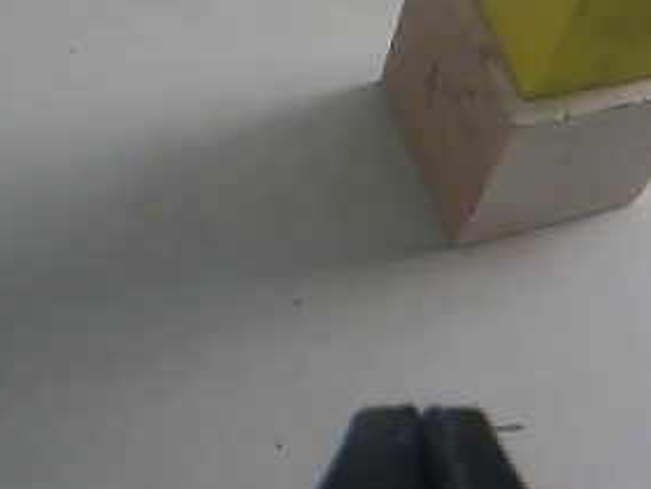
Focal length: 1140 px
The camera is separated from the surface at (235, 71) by 442 millimeters.
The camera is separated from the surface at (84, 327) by 383 millimeters.
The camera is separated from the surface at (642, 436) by 393 millimeters.
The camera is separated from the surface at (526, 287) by 415 millimeters.
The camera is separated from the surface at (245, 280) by 399 millimeters.
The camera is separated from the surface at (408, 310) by 403 millimeters.
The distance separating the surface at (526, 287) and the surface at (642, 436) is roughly 66 millimeters.
